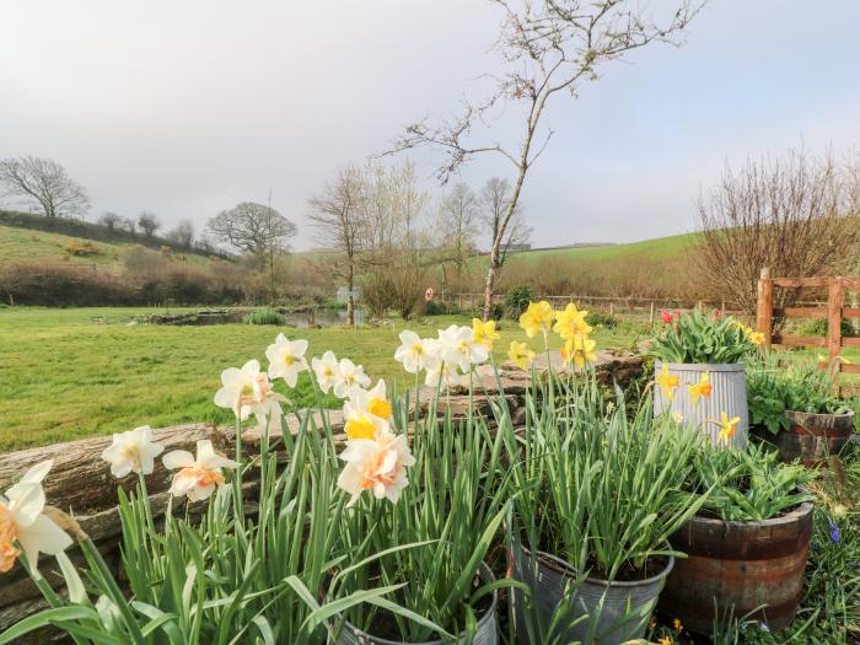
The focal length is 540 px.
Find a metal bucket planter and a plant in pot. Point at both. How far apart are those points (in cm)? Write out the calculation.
Metal bucket planter: at (582, 601), depth ≈ 109.2 cm
Plant in pot: at (594, 512), depth ≈ 112.6 cm
Gap in the image plane ≈ 16.9 cm
Depth gap = 112.6 - 109.2 = 3.4 cm
Total distance = √(gap in the image plane² + depth gap²) = √(16.9² + 3.4²) = 17.2 cm
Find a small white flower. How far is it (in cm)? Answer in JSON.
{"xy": [376, 466], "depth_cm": 73.8}
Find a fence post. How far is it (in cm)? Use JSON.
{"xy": [834, 324], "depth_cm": 386.7}
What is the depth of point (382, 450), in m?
0.746
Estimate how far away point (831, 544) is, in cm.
173.7
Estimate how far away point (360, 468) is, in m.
0.739
